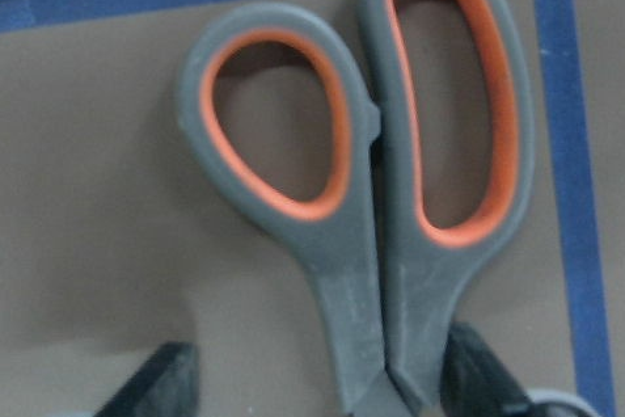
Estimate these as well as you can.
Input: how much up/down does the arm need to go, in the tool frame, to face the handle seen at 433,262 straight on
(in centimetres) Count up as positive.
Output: 3
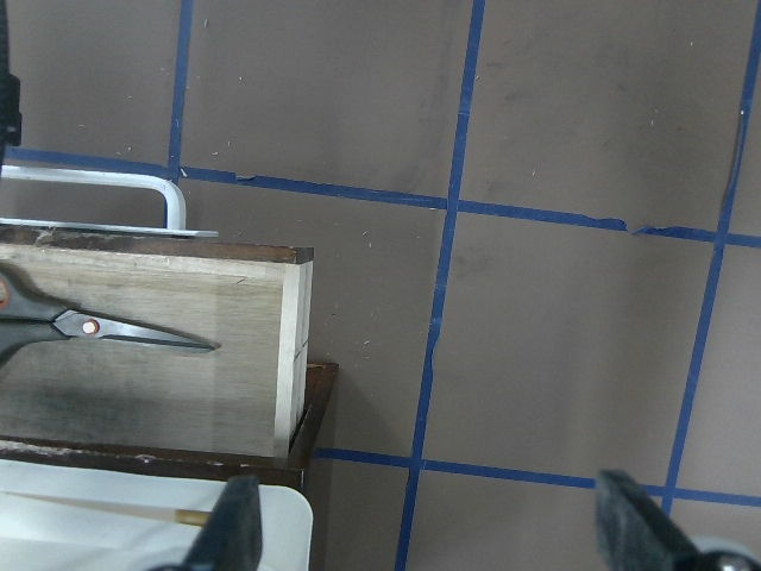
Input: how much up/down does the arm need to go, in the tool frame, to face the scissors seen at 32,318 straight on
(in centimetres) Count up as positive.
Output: 2
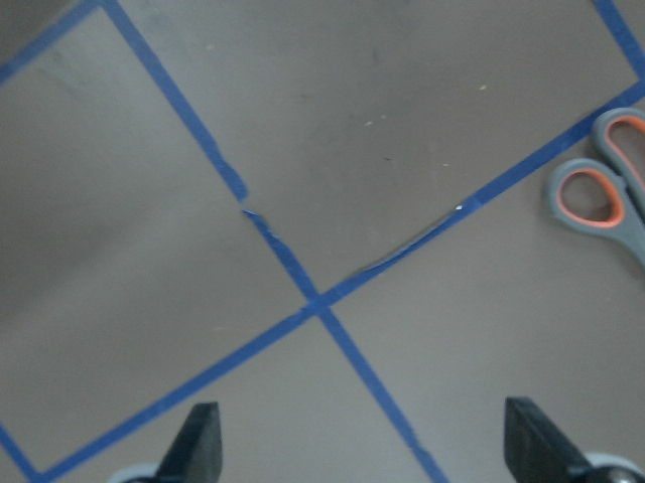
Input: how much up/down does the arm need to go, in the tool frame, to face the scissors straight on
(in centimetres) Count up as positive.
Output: 8
